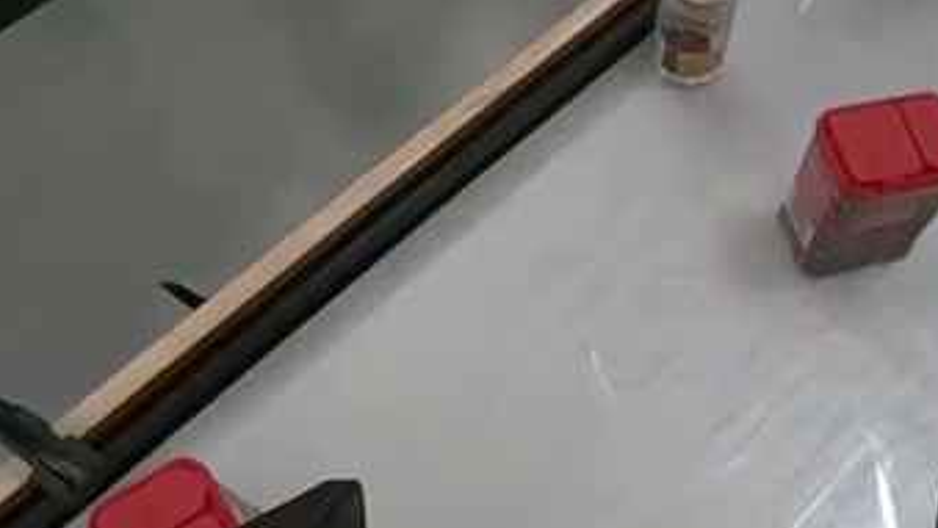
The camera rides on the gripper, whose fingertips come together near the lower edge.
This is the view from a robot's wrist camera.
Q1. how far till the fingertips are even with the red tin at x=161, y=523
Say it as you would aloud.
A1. twenty centimetres

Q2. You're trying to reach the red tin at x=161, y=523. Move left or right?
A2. left

